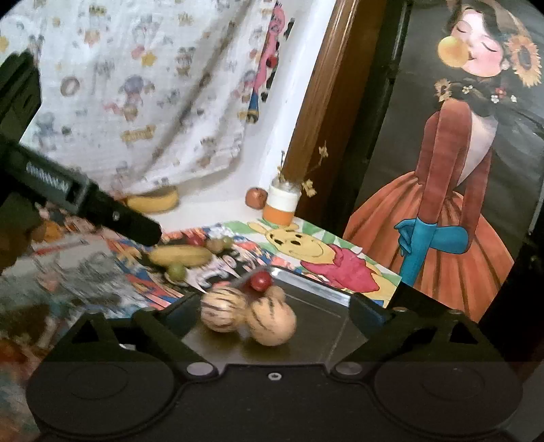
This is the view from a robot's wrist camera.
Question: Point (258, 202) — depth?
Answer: about 708 mm

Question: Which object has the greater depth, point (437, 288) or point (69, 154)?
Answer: point (437, 288)

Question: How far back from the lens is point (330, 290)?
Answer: about 385 mm

